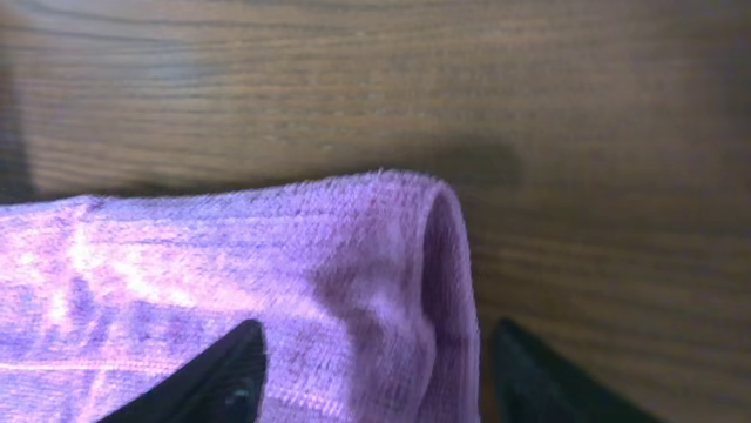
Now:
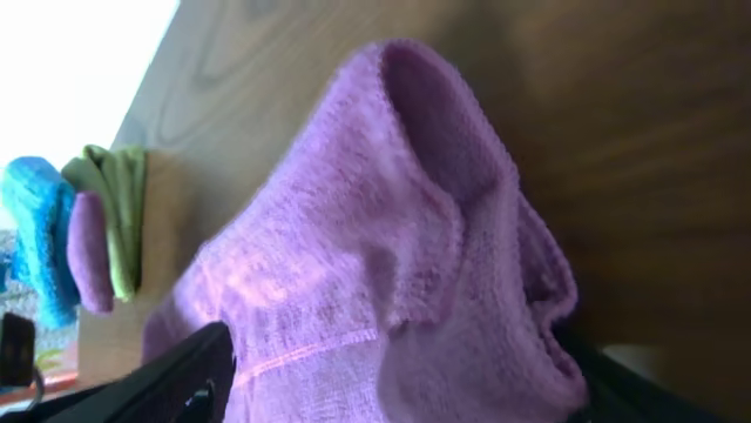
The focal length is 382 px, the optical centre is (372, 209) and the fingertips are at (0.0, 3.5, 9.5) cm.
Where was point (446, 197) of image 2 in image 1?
[428, 327]
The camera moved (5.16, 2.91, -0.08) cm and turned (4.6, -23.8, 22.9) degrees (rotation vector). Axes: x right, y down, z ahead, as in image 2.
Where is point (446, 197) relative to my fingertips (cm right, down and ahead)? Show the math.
Match in image 1: (428, 327)
Lens distortion: small
Corrected for the turn = (428, 327) rotated by (-4.6, 23.8, -22.9) degrees = (675, 313)
Parallax in x = 675 − 446 = 229 px
Pixels from centre = 675 − 372 = 303 px
Depth = (focal length × move right − pixels from centre × move ahead) / parallax = (382 × 5.16 − 303 × (-0.08)) / 229 = (1971.12 − (-24.24)) / 229 = 1995.36 / 229 = 8.7 cm
Right of the camera = (x − centre x) × depth / focal length = (446 − 372) × 8.7 / 382 = 1.7 cm
Down from the camera = (y − centre y) × depth / focal length = (197 − 209) × 8.7 / 382 = -0.3 cm
Offset = (right, down, depth) − fingertips = (1.7, -0.3, 8.7) − (0.0, 3.5, 9.5) = (1.7, -3.8, -0.8) cm
Between the fingers? no
